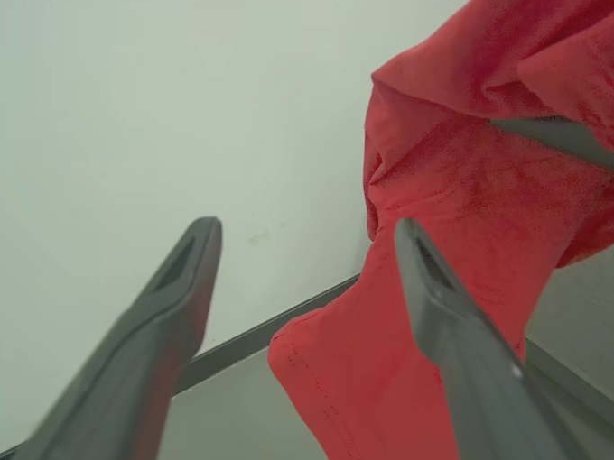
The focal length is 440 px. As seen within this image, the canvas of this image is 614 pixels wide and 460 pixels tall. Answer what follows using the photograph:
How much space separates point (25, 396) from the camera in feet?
1.950

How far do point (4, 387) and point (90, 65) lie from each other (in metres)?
0.440

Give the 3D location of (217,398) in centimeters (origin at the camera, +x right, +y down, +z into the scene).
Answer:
(-13.7, 25.9, 67.6)

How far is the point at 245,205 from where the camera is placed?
63.2cm

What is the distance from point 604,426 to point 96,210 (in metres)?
0.702

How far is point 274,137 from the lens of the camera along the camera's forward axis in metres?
0.606

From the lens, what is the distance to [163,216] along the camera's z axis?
579mm

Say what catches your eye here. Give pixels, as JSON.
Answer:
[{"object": "clothing", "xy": [464, 216]}]

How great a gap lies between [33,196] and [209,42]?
0.268 metres

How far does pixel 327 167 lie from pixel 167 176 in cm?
24.2

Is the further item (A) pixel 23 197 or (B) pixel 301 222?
(B) pixel 301 222

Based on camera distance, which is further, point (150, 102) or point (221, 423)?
point (221, 423)

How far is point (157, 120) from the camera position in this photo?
1.701 feet

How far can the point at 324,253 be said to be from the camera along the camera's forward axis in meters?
0.751

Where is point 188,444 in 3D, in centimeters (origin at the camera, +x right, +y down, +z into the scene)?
(-16.7, 30.3, 62.1)

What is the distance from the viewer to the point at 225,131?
0.566m

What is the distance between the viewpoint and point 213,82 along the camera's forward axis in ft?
1.740

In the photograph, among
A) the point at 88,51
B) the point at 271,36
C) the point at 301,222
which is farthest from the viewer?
the point at 301,222
